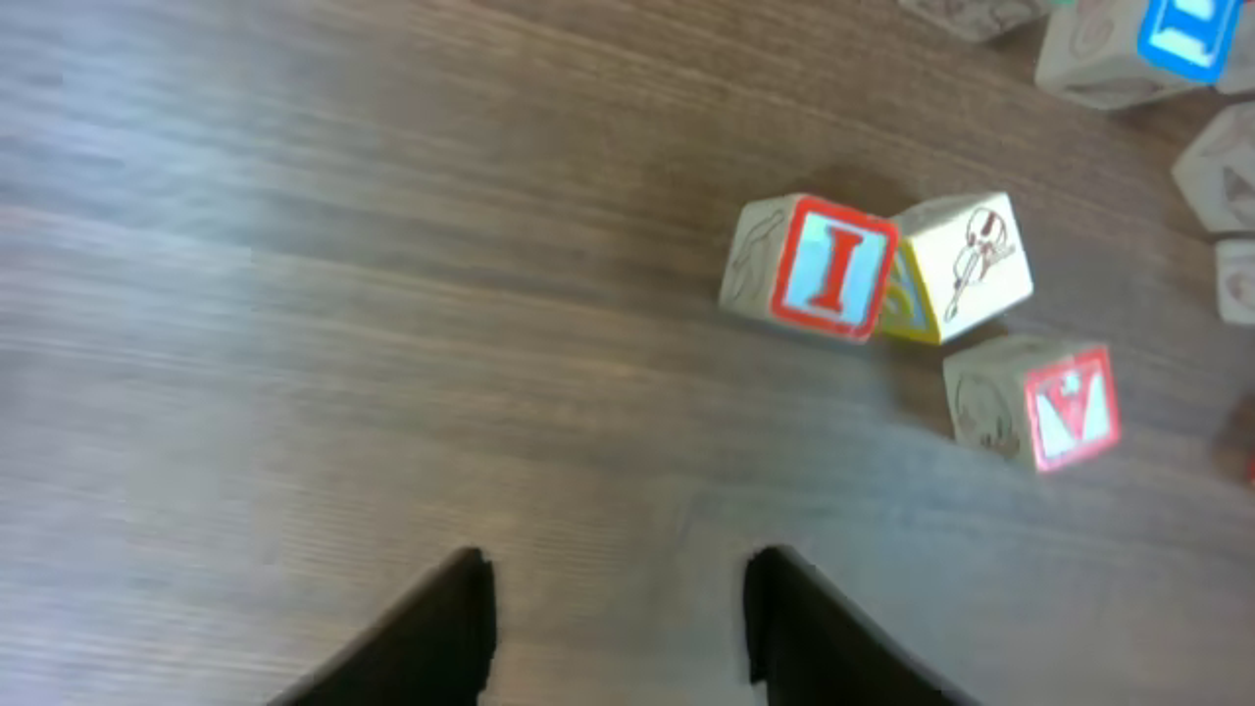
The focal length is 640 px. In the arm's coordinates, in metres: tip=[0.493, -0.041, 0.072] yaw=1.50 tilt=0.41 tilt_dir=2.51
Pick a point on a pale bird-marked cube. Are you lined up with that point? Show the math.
Pale bird-marked cube: at (1030, 385)
Going straight down, the gripper lands at: (558, 445)
Offset right in the picture ≈ 0.125 m
Offset up in the picture ≈ 0.018 m
Picture right, in the arm's axes = (cos(yaw), sin(yaw)) = (cos(1.50), sin(1.50)) = (0.071, 0.997)
Picture up, in the arm's axes = (-sin(yaw), cos(yaw)) = (-0.997, 0.071)
Move = offset right × picture right + offset up × picture up = 0.125 × (0.071, 0.997) + 0.018 × (-0.997, 0.071) = (-0.009, 0.126) m
New position = tip + move = (0.493, -0.041) + (-0.009, 0.126) = (0.484, 0.085) m
Length of the move = √((-0.009)² + 0.126²) = 0.126 m
Lined up (within 0.02 m)? 0.126 ≥ 0.02, so no
